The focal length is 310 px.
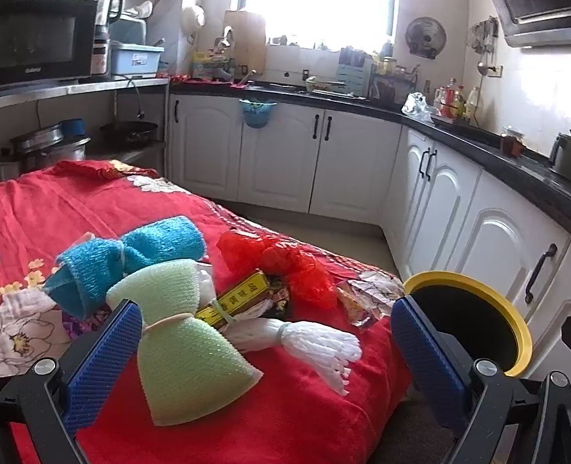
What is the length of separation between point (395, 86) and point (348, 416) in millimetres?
1994

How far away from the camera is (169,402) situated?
183 mm

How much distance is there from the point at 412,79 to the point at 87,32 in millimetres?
1835

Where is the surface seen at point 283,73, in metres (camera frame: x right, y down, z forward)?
(0.001, -1.070, 1.878)

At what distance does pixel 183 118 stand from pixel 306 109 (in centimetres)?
67.2

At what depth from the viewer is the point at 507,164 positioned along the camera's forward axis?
0.54 m

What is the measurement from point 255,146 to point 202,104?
1.211 ft

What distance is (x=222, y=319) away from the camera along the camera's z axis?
0.26 metres

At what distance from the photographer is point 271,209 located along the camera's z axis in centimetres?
174.7

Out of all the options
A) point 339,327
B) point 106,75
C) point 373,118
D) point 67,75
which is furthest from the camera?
point 373,118

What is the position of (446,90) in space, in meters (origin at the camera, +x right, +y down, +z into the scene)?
(0.957, -0.806, 1.465)

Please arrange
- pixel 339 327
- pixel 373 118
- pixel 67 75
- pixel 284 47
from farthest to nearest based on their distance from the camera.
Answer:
pixel 284 47, pixel 373 118, pixel 67 75, pixel 339 327

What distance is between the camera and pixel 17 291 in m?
0.24

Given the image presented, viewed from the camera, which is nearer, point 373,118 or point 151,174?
point 151,174

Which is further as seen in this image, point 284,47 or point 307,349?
point 284,47

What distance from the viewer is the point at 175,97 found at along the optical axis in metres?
1.48

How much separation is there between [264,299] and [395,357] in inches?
6.85

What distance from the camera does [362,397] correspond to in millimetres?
240

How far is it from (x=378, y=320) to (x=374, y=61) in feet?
6.38

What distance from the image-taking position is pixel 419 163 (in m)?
1.19

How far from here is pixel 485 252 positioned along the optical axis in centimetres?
65.2

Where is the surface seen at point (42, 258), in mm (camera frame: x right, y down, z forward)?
(-315, 39, 305)

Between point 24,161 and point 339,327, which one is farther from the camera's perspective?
point 24,161
